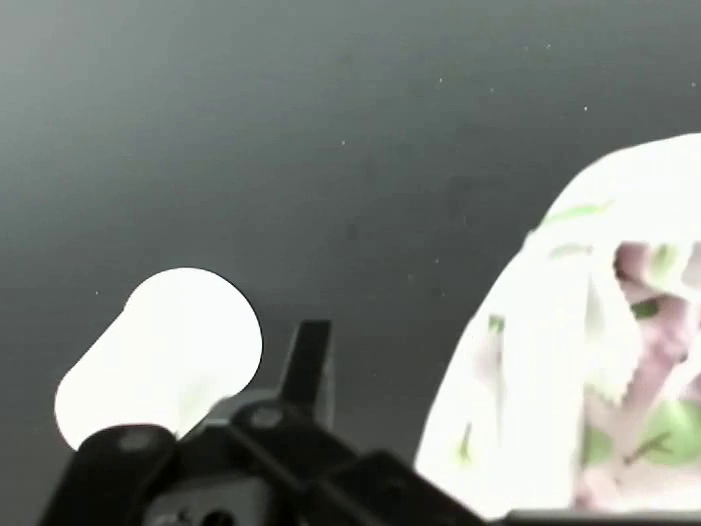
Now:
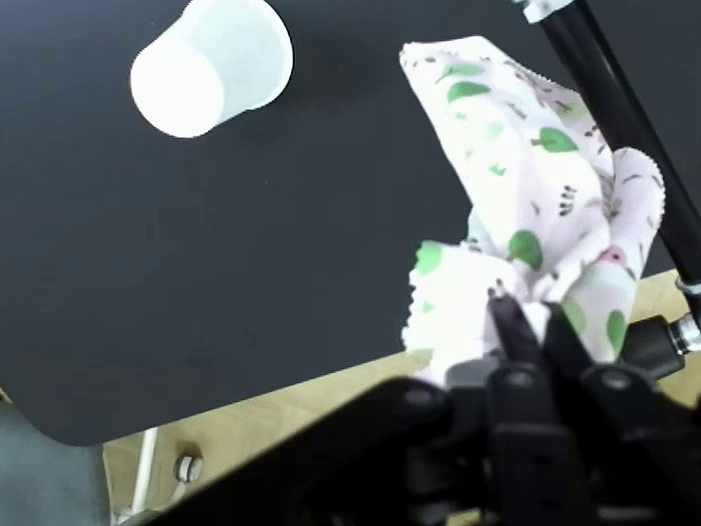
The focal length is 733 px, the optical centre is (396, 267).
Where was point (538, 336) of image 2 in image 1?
moved
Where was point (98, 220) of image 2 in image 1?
out of view
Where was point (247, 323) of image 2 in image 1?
out of view
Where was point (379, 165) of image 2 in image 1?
hidden
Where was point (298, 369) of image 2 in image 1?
out of view
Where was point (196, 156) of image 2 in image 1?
hidden
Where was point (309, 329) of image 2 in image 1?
out of view
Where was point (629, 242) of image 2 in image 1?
moved
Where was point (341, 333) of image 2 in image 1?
out of view
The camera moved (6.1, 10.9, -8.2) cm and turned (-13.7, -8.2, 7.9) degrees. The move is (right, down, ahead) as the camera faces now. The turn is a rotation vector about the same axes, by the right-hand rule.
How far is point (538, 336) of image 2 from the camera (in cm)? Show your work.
Match in image 1: it moved, so can't triangulate
Depth by eye ≈ 14.9 cm
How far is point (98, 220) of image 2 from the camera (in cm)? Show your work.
Match in image 1: out of view, so can't triangulate
Depth by eye ≈ 65.2 cm
